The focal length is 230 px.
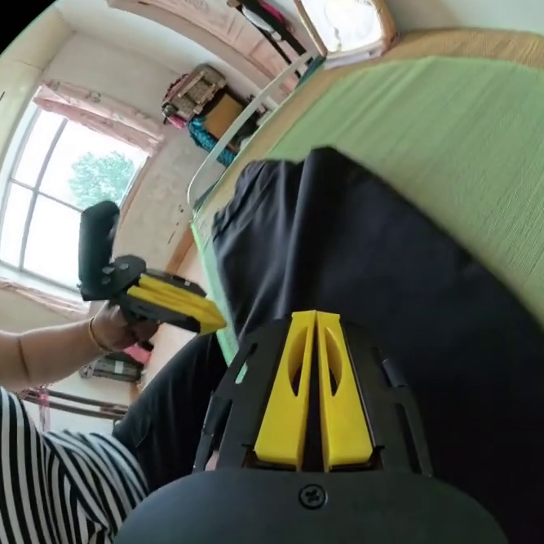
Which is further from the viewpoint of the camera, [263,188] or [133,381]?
[133,381]

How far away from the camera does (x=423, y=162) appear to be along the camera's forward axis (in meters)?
0.228

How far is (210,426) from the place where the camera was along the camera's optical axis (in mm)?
62

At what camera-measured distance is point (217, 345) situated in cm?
37.5

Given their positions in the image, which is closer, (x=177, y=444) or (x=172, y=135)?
(x=177, y=444)

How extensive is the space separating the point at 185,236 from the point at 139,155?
122.3cm

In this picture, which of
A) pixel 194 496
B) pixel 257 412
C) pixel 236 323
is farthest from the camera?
pixel 236 323

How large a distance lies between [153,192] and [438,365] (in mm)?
3123

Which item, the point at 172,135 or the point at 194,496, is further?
the point at 172,135

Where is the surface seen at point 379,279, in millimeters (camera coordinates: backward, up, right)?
(-192, -4, 97)

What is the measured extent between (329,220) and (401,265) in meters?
0.107

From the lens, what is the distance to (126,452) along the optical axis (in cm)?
25.6

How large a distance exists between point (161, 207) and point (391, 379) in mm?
3154

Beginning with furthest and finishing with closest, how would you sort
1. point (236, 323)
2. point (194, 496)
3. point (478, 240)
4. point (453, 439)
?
point (236, 323), point (478, 240), point (453, 439), point (194, 496)

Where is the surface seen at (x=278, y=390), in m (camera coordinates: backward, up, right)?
(-0.072, -0.041, 0.001)

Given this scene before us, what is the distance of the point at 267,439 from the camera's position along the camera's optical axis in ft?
0.180

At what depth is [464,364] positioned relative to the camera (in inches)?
4.40

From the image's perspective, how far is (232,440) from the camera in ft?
0.179

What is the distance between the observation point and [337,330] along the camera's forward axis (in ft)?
0.322

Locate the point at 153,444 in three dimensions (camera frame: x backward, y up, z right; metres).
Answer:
(-0.272, -0.259, -0.205)

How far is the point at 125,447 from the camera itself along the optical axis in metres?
0.269

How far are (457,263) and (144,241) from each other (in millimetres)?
3298

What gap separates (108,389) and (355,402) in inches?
154.78
